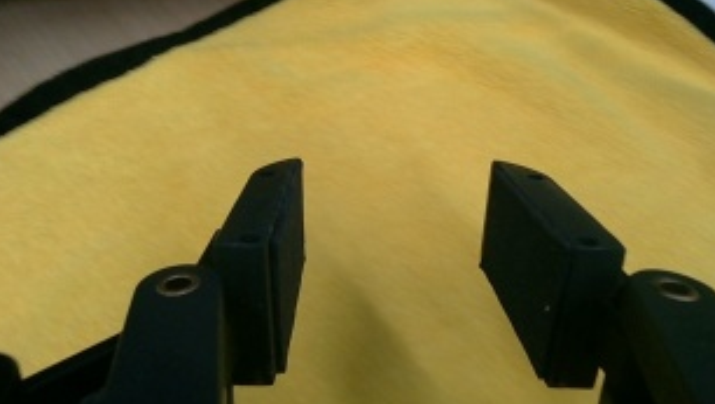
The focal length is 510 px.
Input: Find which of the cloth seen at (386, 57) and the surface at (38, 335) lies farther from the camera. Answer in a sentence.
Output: Between the cloth seen at (386, 57) and the surface at (38, 335), the more distant from the lens is the cloth seen at (386, 57).
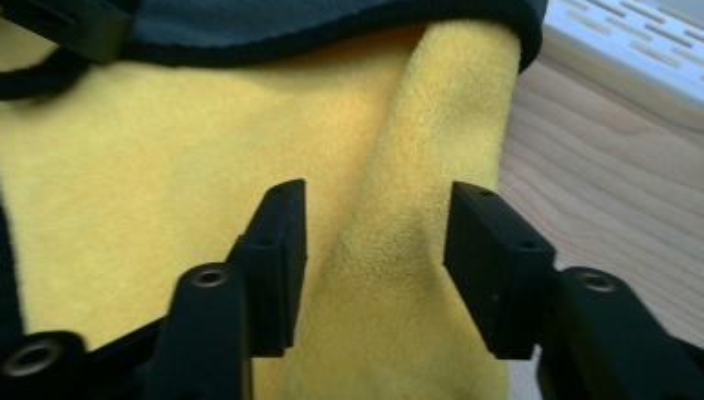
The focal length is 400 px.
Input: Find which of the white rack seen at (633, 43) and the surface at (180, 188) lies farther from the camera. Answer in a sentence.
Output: Between the white rack seen at (633, 43) and the surface at (180, 188), the more distant from the lens is the white rack seen at (633, 43).
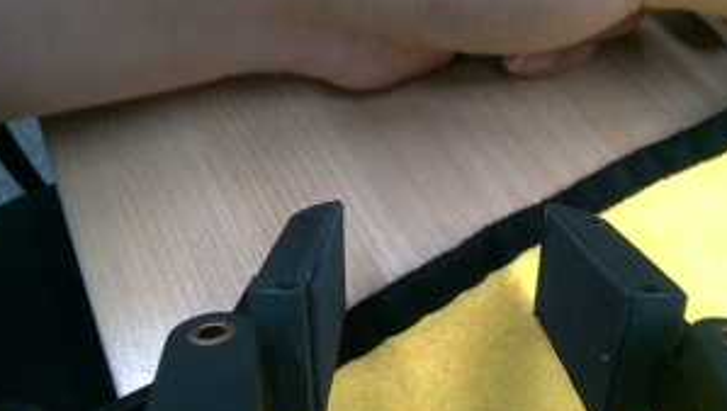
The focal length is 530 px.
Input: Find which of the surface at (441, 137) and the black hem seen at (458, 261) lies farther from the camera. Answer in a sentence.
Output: Between the surface at (441, 137) and the black hem seen at (458, 261), the more distant from the lens is the surface at (441, 137).
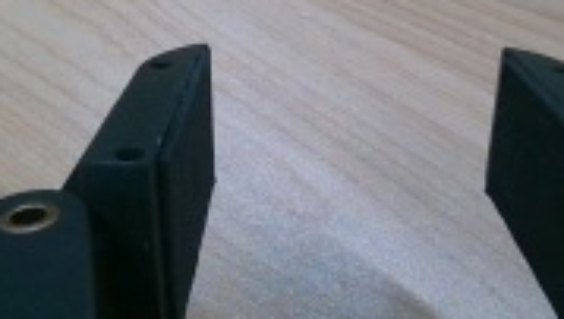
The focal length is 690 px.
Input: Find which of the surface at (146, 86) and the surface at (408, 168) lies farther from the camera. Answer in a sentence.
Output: Between the surface at (146, 86) and the surface at (408, 168), the more distant from the lens is the surface at (408, 168).
